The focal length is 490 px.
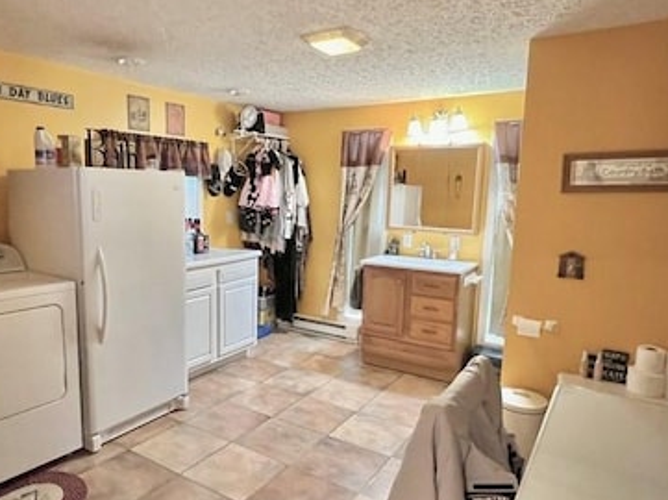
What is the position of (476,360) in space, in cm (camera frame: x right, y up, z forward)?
(43, -34, 153)

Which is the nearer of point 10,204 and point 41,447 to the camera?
point 41,447

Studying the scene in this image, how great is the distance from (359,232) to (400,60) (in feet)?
6.85

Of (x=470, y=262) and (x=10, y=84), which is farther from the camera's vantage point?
(x=470, y=262)

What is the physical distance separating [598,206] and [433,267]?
1.65m

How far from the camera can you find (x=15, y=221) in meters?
2.85

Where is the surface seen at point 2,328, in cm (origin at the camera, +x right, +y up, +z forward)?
(-158, -38, 222)

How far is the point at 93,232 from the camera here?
2.59 m

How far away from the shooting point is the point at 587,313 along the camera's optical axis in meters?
2.53

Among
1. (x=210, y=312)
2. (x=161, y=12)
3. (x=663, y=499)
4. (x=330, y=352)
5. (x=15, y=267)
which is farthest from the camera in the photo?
(x=330, y=352)

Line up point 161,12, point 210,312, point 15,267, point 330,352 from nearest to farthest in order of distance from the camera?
point 161,12 → point 15,267 → point 210,312 → point 330,352

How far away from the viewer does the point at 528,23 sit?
2.40m

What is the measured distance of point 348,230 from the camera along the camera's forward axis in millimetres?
4869

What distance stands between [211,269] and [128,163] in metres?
1.00

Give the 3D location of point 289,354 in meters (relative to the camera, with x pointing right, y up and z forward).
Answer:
(-0.42, -0.97, 4.47)

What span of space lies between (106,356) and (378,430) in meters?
1.73

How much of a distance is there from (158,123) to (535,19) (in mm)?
2805

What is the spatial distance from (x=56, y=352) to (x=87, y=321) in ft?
0.75

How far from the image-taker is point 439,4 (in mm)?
2182

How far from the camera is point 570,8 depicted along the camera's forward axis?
2.21 meters

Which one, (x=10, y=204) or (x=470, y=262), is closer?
(x=10, y=204)

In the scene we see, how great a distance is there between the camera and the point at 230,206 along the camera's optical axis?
15.7ft

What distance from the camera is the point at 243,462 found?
8.70 ft
